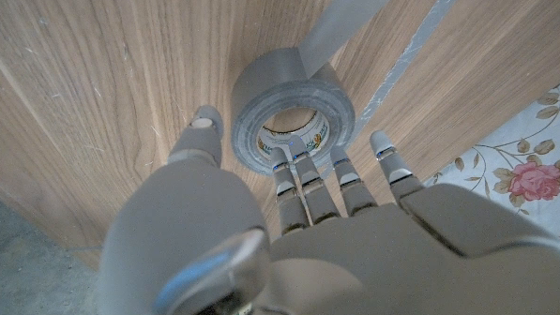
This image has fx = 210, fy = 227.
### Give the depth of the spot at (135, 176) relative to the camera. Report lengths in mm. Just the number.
300

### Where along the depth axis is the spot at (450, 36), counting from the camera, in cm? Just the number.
21.6

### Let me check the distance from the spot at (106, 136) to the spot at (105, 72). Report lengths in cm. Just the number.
8.1

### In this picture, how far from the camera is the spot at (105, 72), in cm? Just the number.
19.2

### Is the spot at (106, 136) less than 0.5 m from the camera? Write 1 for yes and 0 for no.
1

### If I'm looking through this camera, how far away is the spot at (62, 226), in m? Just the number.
0.372

